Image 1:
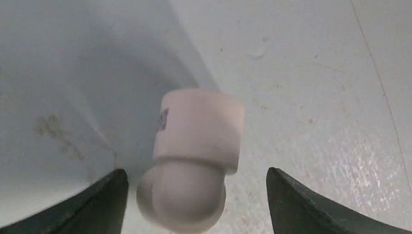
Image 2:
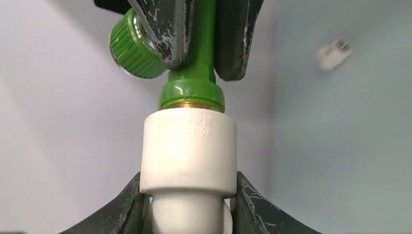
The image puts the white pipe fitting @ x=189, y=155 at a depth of 4.1 inches.
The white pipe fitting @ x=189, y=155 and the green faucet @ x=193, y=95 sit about 1.0 inches from each other.
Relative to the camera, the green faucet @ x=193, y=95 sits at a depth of 4.7 inches.
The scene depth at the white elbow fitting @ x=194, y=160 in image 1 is 4.6 inches.
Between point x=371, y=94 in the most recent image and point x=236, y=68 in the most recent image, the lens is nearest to point x=236, y=68 in the most recent image.
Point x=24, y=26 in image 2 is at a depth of 24.6 inches.
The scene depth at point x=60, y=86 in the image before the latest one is 5.3 inches.
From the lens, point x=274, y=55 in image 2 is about 32.3 inches away.
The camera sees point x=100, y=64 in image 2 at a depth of 26.5 inches.
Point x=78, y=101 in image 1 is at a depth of 5.5 inches.
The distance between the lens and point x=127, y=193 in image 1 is 6.0 inches.
